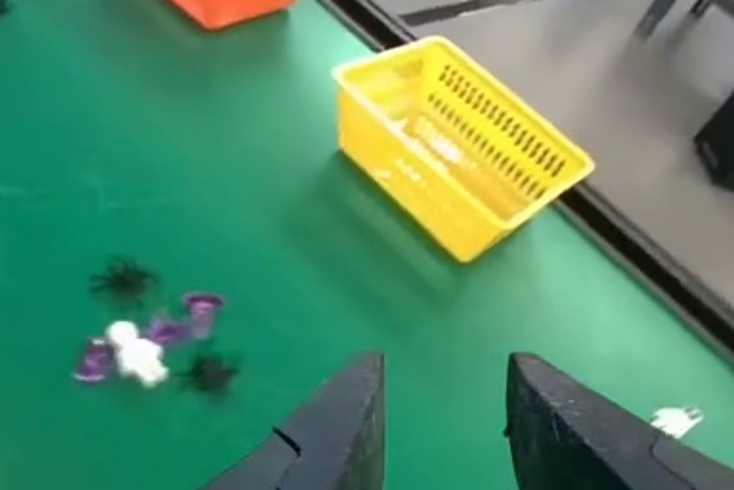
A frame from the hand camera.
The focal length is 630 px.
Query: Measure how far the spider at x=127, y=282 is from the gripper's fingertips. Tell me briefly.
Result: Approximately 264 mm.
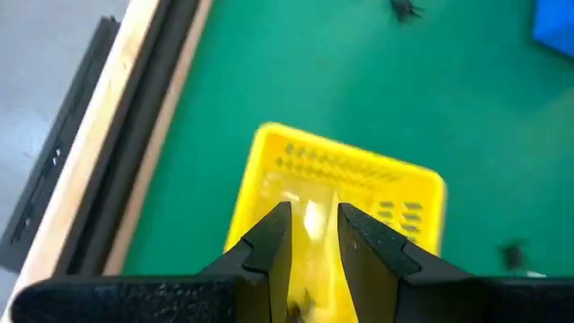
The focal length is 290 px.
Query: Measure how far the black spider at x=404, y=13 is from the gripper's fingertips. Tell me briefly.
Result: Approximately 215 mm.
